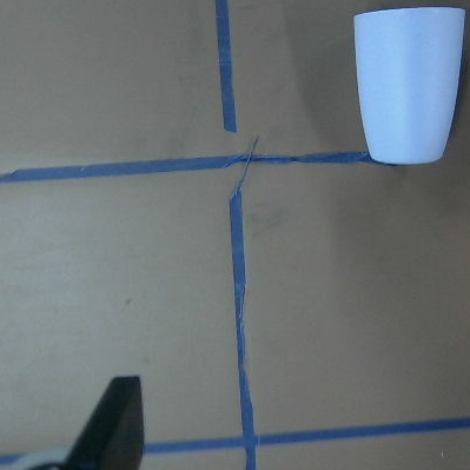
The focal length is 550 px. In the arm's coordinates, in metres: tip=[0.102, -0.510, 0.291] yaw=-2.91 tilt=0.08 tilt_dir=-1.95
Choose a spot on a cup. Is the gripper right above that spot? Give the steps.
Cup: at (409, 48)
Going straight down, the gripper lands at: (266, 245)
Error right in the image ≈ 0.098 m
Error up in the image ≈ 0.142 m
Image right, in the arm's axes = (cos(yaw), sin(yaw)) = (cos(-2.91), sin(-2.91)) = (-0.973, -0.230)
Image up, in the arm's axes = (-sin(yaw), cos(yaw)) = (0.230, -0.973)
Move = error right · image right + error up · image up = 0.098 · (-0.973, -0.230) + 0.142 · (0.230, -0.973) = (-0.063, -0.161) m
Target = tip + move = (0.102, -0.510) + (-0.063, -0.161) = (0.039, -0.671) m
Distance to move = √((-0.063)² + (-0.161)²) = 0.173 m
Lined up (within 0.02 m)? 0.173 ≥ 0.02, so no
